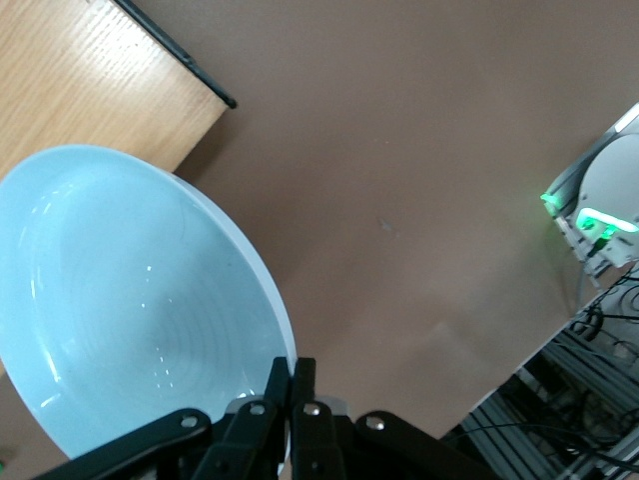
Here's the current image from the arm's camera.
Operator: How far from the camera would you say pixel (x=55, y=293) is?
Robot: 18.0 centimetres
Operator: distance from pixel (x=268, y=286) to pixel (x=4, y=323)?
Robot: 12.8 centimetres
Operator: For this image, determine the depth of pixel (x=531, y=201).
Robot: 57.6 centimetres
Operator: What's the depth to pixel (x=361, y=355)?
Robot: 60.5 centimetres
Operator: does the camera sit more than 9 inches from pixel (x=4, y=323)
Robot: No
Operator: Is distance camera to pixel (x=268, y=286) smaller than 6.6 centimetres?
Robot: No
